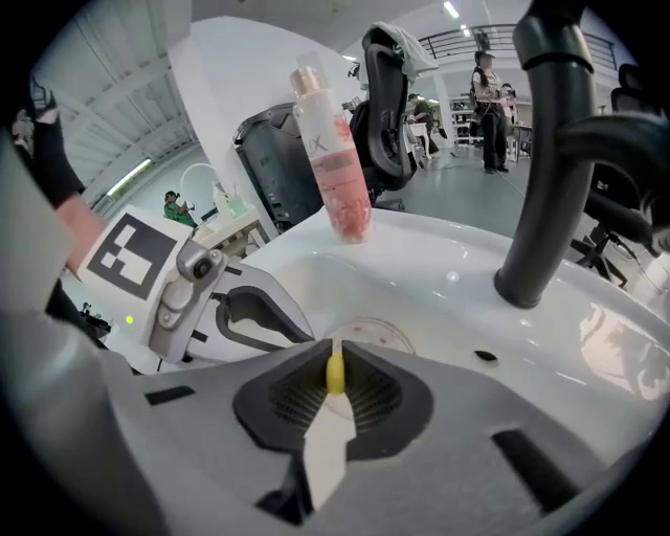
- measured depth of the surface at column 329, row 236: 248mm.
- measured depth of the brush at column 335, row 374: 93mm.
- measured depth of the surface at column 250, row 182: 1246mm.
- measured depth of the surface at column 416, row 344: 139mm.
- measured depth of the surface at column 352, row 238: 206mm.
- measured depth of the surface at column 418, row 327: 137mm.
